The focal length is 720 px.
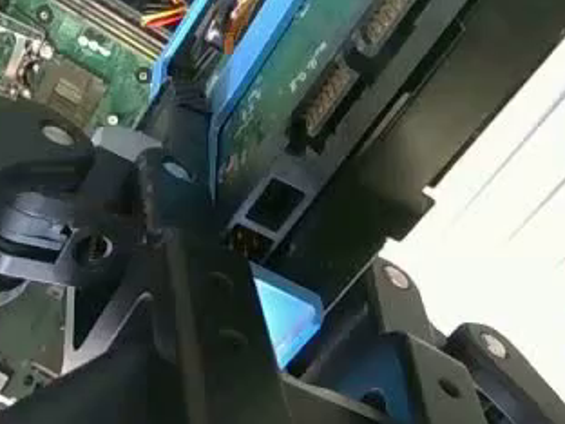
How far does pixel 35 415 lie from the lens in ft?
0.22

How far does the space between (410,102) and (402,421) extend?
0.04m

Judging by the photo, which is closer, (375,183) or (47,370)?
(375,183)

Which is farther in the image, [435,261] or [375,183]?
[435,261]

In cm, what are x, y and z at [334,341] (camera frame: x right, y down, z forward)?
(0.8, 2.1, 12.0)

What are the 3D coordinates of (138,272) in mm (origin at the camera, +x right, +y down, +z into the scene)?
(-20, 9, 101)

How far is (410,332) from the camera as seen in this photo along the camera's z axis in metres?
0.11

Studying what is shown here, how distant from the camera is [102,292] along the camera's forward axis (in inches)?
4.36

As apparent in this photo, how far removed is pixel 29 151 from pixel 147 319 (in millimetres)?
30

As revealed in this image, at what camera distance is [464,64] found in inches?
4.02

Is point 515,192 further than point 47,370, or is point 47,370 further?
point 515,192

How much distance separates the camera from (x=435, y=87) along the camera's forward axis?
0.10 m

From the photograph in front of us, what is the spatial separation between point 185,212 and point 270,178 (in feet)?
0.05

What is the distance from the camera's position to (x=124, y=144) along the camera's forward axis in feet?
0.41

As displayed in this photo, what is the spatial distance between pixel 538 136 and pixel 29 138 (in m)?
0.44

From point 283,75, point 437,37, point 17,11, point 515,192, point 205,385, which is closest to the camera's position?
point 205,385

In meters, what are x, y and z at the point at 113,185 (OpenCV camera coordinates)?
(-0.027, -0.004, 0.113)

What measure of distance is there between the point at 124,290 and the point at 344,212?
0.04 meters

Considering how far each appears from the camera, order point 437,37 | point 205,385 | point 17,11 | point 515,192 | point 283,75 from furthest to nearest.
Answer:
point 515,192
point 17,11
point 283,75
point 437,37
point 205,385

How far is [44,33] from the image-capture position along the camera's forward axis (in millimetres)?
454

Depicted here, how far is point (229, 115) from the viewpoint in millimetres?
144

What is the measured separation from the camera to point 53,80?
46.8 cm
